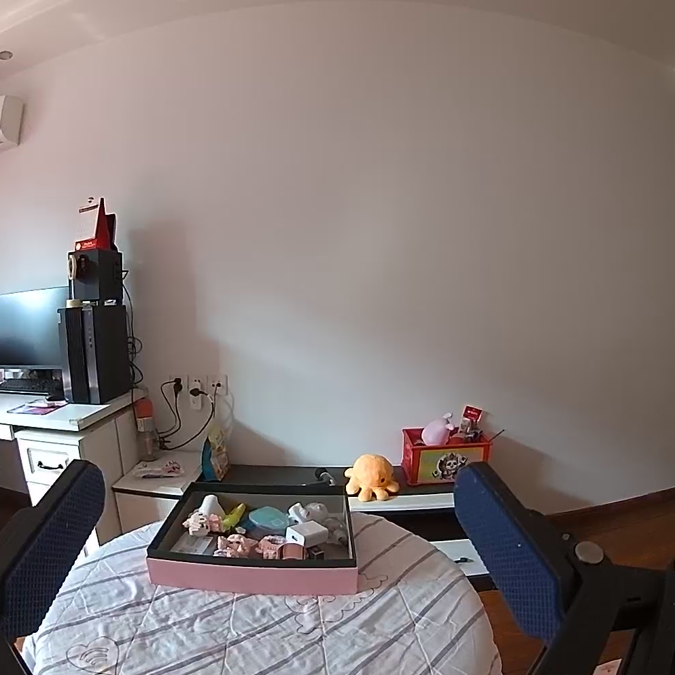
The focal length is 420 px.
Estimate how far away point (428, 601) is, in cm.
42.2
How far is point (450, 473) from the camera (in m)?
1.395
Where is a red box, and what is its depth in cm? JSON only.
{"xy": [425, 465], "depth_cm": 140.6}
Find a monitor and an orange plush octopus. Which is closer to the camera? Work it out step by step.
Monitor: at (21, 321), depth: about 162.4 cm
Orange plush octopus: at (369, 477), depth: about 135.1 cm
Comparison: 135.1 < 162.4
Closer: orange plush octopus
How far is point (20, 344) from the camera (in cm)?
163.1
